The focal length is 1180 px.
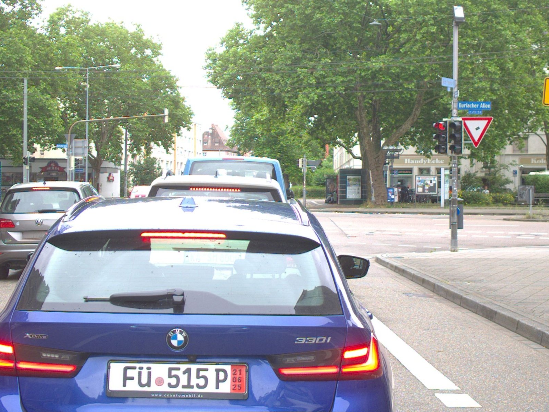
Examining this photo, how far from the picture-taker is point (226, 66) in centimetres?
7258

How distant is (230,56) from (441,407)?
65.6 m

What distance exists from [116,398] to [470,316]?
418 inches

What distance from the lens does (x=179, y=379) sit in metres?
4.33

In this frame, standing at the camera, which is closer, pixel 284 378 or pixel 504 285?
pixel 284 378

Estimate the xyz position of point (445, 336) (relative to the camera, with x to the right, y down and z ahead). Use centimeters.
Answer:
(177, 135, 1220)

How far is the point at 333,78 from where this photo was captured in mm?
68636

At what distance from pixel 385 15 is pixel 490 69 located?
23.4 ft

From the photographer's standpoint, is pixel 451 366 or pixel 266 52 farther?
pixel 266 52

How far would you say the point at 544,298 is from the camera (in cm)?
1501

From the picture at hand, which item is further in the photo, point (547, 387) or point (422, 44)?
point (422, 44)

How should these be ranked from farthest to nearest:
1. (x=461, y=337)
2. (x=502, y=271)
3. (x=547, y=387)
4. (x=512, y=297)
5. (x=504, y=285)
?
1. (x=502, y=271)
2. (x=504, y=285)
3. (x=512, y=297)
4. (x=461, y=337)
5. (x=547, y=387)

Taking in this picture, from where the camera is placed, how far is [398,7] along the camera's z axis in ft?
248

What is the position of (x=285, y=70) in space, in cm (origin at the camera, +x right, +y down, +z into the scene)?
(67, -816, 7111)

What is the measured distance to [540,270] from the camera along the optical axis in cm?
1961

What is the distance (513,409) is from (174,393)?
4370 millimetres

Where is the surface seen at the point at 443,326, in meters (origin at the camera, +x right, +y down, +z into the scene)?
(1.89, 1.34, 13.19)

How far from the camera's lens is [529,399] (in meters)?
8.66

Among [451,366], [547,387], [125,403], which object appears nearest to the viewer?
[125,403]

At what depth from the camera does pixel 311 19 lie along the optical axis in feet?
227

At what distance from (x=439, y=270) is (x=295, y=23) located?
56.3 metres

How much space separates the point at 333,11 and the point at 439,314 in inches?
2177

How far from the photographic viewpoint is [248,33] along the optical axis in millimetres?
75855
